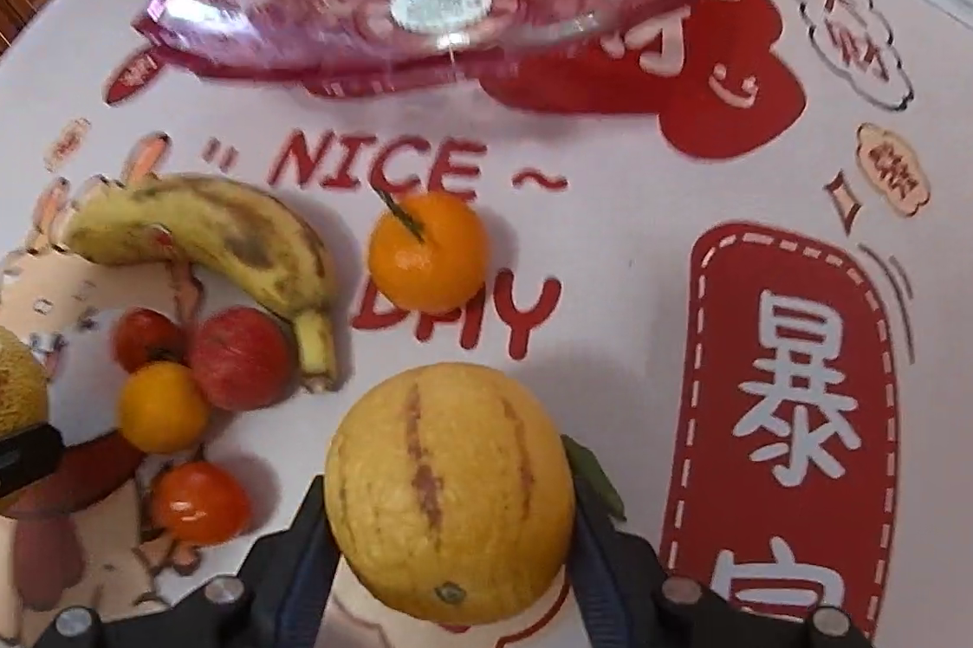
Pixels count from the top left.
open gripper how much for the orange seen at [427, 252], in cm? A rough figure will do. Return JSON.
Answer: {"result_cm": 4}
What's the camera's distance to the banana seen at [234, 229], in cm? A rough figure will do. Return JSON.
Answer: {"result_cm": 16}
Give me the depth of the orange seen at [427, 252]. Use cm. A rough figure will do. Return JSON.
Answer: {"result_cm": 15}
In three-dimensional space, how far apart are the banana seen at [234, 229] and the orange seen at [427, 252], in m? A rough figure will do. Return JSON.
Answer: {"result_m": 0.07}
